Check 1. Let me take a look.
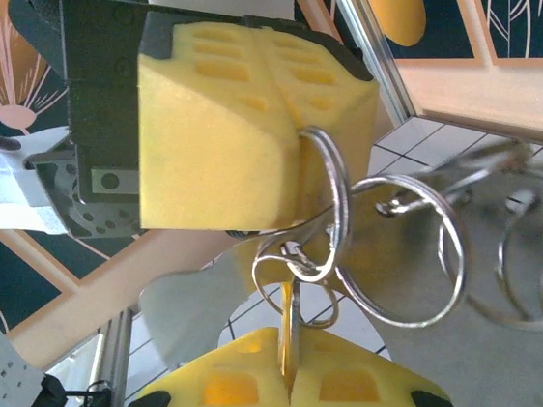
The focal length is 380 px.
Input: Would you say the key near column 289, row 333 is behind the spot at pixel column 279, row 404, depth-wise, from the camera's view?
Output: Yes
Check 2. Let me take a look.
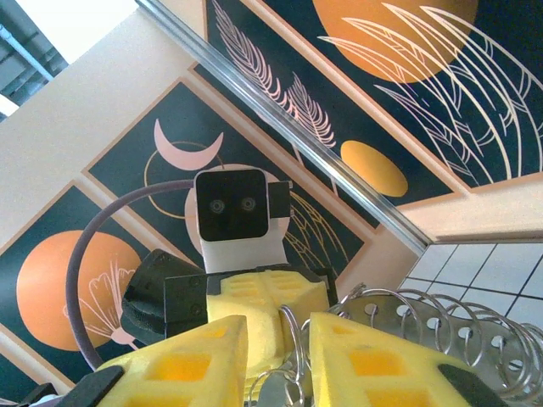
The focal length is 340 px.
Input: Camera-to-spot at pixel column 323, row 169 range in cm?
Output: 84.7
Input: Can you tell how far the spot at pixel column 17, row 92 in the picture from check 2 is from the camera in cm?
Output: 233.5
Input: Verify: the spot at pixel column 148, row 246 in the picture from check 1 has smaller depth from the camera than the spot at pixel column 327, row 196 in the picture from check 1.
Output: No
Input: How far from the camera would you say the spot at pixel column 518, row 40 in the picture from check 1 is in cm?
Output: 47.0
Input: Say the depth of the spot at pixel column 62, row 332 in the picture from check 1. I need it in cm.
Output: 80.0
